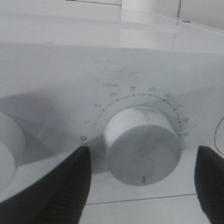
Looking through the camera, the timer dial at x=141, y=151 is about 11 cm away.
